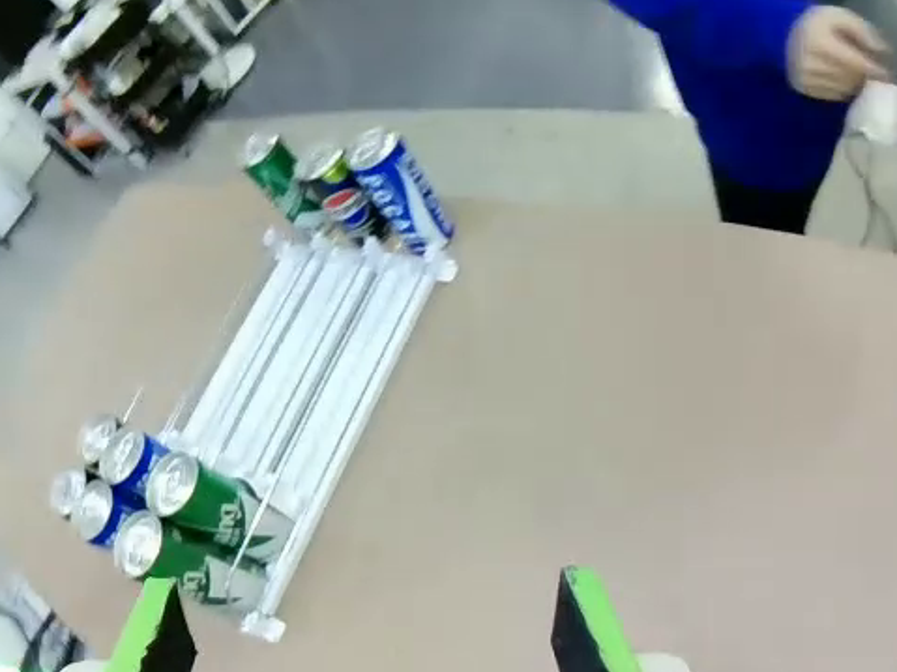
Reading the photo right to left like a line of Arabic text, do you come to the rack seen at [278, 418] after or before the photo's centre?
after

To keep the green can seen at [268, 161] in view, which half of the photo should you cover, the left or right?
right

